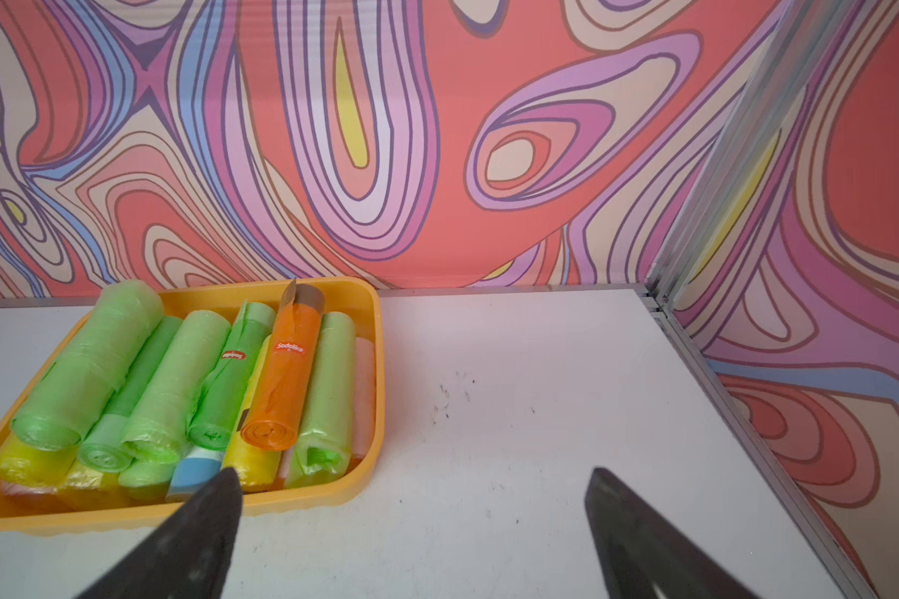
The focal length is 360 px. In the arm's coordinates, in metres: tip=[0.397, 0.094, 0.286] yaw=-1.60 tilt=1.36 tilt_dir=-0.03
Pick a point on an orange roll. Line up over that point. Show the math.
Orange roll: pixel (269, 430)
Where the gripper would land: below the picture
Error right in the picture ≈ -0.115 m
Error up in the picture ≈ 0.112 m
Picture right, in the arm's axes = (cos(yaw), sin(yaw)) = (cos(-1.60), sin(-1.60)) = (-0.029, -1.000)
Picture up, in the arm's axes = (-sin(yaw), cos(yaw)) = (1.000, -0.029)
Move = error right × picture right + error up × picture up = -0.115 × (-0.029, -1.000) + 0.112 × (1.000, -0.029) = (0.115, 0.112) m
Goal = tip + move = (0.397, 0.094) + (0.115, 0.112) = (0.512, 0.206) m
Length of the move = √(0.115² + 0.112²) = 0.161 m
Lined up to begin with (within 0.02 m)? 0.161 ≥ 0.02, so no
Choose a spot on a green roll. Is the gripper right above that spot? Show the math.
Green roll: pixel (58, 414)
Where the gripper would land: below the picture
Error right in the picture ≈ -0.285 m
Error up in the picture ≈ 0.117 m
Picture right, in the arm's axes = (cos(yaw), sin(yaw)) = (cos(-1.60), sin(-1.60)) = (-0.029, -1.000)
Picture up, in the arm's axes = (-sin(yaw), cos(yaw)) = (1.000, -0.029)
Move = error right × picture right + error up × picture up = -0.285 × (-0.029, -1.000) + 0.117 × (1.000, -0.029) = (0.125, 0.282) m
Goal = tip + move = (0.397, 0.094) + (0.125, 0.282) = (0.522, 0.376) m
Length of the move = √(0.125² + 0.282²) = 0.308 m
Lined up (within 0.02 m)? 0.308 ≥ 0.02, so no
